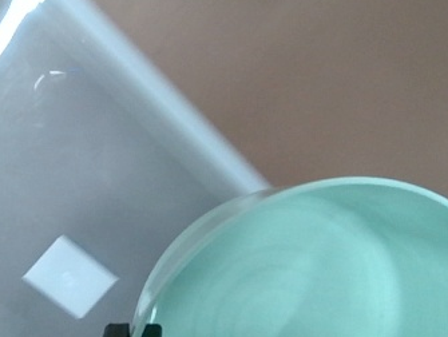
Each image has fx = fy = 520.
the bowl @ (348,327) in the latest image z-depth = 20.3 centimetres
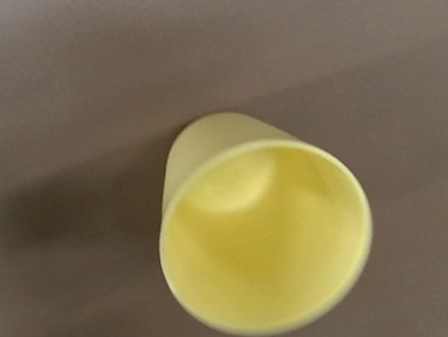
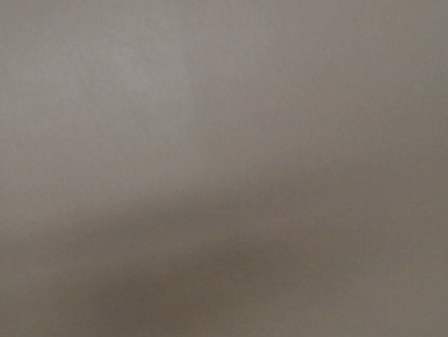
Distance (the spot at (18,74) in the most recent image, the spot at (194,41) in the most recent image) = 17.8 centimetres
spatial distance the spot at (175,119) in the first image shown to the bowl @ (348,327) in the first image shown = 15.6 centimetres
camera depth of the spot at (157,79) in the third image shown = 51.3 centimetres
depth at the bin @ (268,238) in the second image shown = 24.8 centimetres
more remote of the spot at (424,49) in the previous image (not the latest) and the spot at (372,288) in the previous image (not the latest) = the spot at (372,288) in the previous image (not the latest)
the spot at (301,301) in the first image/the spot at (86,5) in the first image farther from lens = the spot at (86,5) in the first image
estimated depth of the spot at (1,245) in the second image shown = 25.5 centimetres
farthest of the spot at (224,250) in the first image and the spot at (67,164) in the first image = the spot at (67,164) in the first image
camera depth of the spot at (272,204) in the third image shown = 54.4 centimetres
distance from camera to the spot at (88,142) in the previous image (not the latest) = 24.4 centimetres
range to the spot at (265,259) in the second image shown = 23.9 centimetres
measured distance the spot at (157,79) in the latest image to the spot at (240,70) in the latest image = 8.3 centimetres
